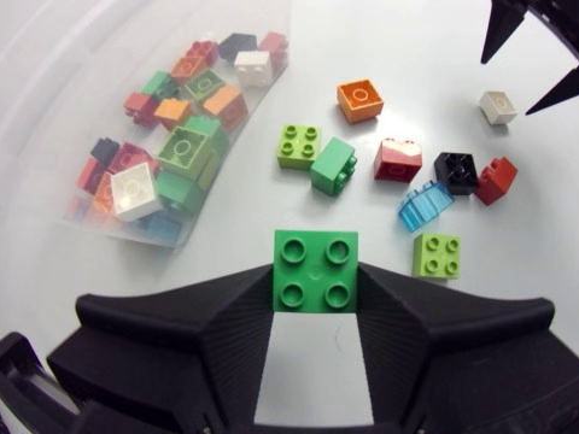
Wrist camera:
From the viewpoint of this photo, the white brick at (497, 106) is 20.2 centimeters away.
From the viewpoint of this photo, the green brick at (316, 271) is 9.7 centimeters away.
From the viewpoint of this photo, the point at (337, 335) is 18.2 centimeters away.
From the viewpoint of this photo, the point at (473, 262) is 18.4 centimeters away.
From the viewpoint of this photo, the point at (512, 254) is 17.9 centimeters away.
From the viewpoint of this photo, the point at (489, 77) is 23.6 centimeters away.
